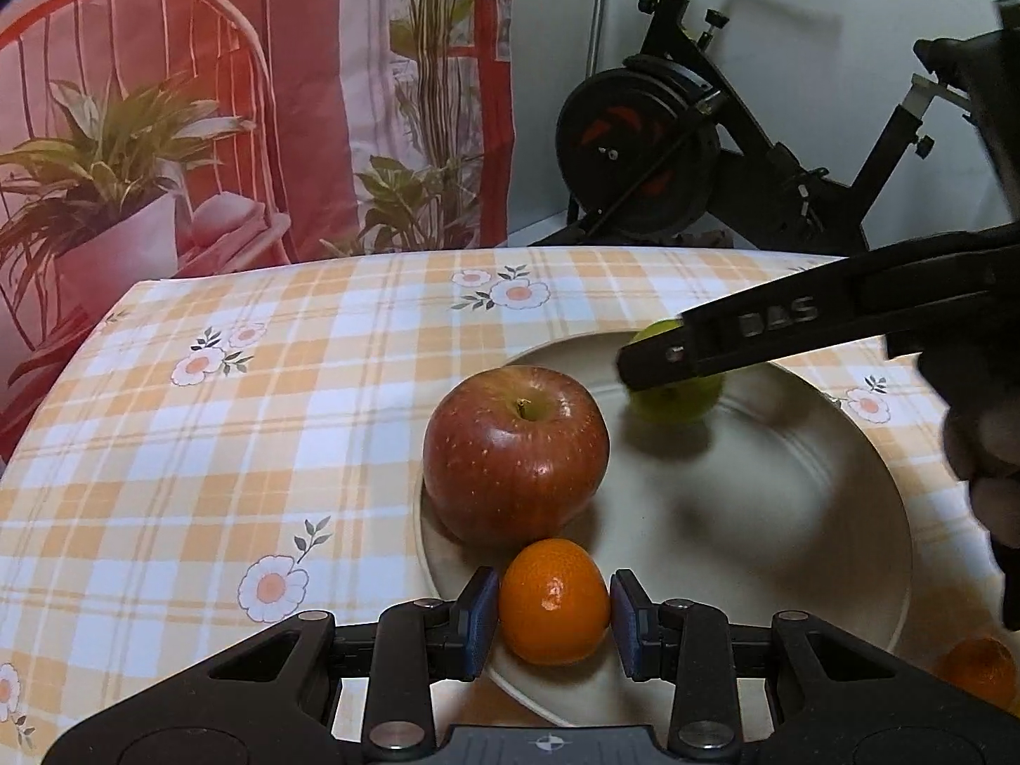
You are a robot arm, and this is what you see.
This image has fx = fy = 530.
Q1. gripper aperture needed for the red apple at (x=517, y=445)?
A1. about 6.2 centimetres

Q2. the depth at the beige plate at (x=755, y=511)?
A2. about 21.1 centimetres

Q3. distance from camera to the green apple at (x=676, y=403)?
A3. about 21.2 centimetres

